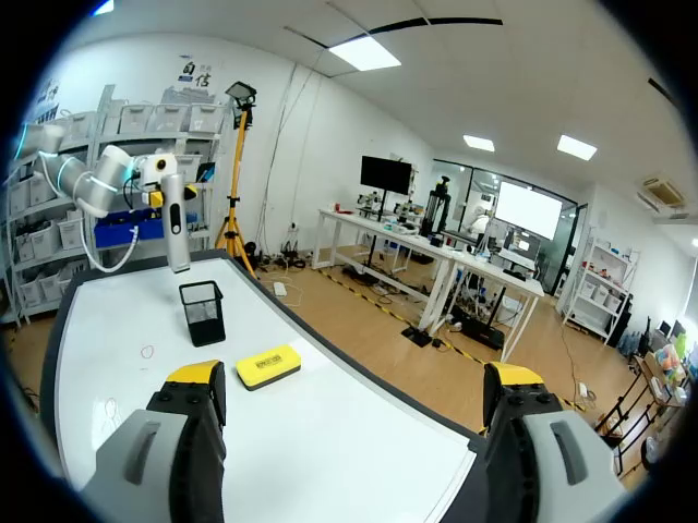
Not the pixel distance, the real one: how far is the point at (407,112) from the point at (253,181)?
2.96 meters
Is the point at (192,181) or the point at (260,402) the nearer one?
the point at (260,402)
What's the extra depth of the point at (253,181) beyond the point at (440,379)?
1.01 meters
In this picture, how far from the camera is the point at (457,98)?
2.30 meters
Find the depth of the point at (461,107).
2.52 meters
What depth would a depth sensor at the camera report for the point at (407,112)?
3.40 meters
